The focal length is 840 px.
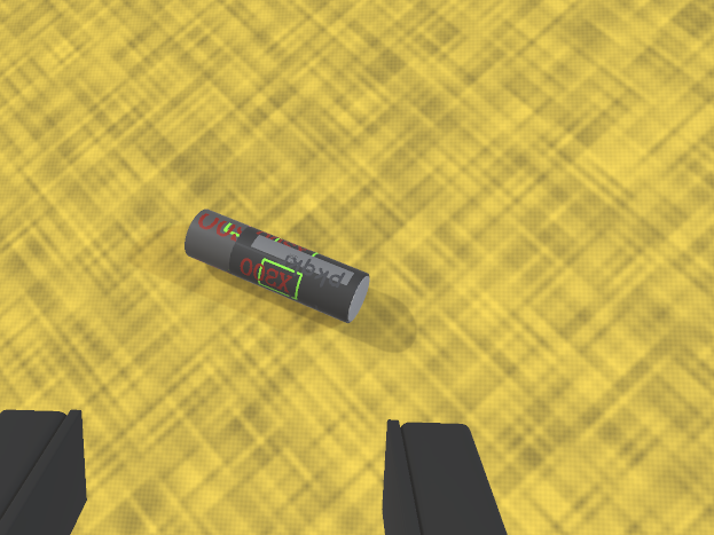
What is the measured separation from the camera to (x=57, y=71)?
26.5cm

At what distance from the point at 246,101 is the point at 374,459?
11.3 centimetres

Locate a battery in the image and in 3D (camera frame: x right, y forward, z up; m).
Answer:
(277, 265), at (-0.021, 0.219, 0.001)

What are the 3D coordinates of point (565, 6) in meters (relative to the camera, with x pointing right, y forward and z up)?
(0.061, 0.252, 0.077)

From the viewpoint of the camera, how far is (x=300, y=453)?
216mm

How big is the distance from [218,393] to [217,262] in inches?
1.39

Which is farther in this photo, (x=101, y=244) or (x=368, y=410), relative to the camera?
(x=101, y=244)

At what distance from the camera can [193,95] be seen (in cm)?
25.6

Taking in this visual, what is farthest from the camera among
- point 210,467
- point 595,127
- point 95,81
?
point 95,81

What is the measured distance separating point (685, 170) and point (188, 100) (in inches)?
5.69

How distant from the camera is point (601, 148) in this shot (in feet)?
0.772

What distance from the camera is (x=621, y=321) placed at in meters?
0.219

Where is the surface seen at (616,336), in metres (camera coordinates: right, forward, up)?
(0.066, 0.218, -0.018)

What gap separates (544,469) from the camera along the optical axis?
0.685 feet

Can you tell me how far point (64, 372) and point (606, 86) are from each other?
0.173 metres

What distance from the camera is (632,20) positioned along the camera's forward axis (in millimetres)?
248

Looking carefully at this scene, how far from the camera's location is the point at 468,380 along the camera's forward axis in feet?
0.715
